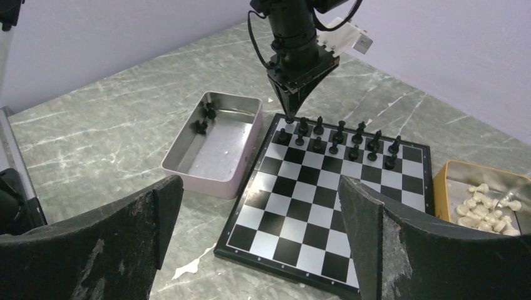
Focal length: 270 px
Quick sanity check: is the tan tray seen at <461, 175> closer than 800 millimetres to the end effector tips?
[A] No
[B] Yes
B
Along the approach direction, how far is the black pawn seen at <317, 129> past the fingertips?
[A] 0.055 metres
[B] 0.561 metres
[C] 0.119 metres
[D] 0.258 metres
D
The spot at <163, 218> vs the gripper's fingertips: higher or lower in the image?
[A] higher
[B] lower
B
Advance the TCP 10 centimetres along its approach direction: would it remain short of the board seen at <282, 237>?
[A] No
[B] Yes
A
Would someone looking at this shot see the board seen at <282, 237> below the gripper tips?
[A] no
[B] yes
B
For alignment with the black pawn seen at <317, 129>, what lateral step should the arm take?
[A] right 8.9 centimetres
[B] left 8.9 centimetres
A
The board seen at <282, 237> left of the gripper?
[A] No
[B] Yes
A
